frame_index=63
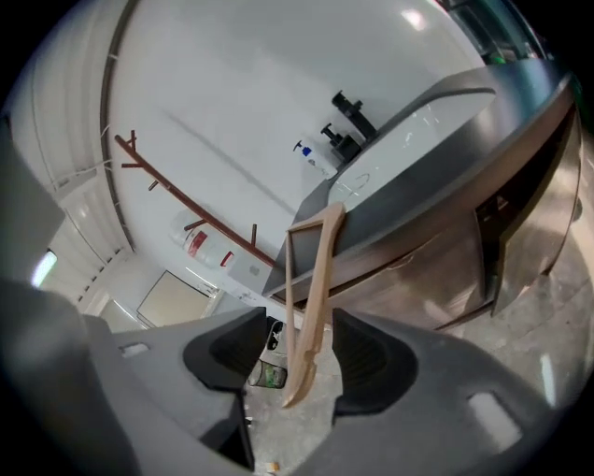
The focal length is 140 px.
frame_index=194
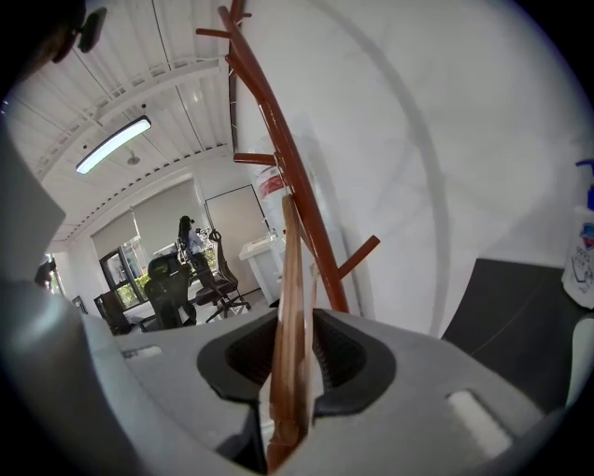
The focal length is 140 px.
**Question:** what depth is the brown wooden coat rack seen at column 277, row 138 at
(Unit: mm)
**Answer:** 185

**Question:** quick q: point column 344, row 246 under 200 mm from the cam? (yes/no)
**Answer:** No

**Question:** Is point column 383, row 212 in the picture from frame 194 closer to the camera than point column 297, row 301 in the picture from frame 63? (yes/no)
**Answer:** No

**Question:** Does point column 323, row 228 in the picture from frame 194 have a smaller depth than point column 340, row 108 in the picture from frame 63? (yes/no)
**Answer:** Yes

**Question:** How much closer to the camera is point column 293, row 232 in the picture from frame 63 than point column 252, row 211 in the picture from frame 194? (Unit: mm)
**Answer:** 2055

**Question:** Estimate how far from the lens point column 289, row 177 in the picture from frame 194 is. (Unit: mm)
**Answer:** 196

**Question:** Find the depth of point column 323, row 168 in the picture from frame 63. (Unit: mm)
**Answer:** 447

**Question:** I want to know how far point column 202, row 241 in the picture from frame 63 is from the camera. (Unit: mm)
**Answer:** 748

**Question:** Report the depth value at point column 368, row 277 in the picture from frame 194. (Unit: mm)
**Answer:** 531

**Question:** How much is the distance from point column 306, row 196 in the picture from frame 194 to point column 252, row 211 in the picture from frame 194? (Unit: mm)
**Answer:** 2410

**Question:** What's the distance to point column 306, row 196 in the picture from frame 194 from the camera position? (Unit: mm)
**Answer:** 201

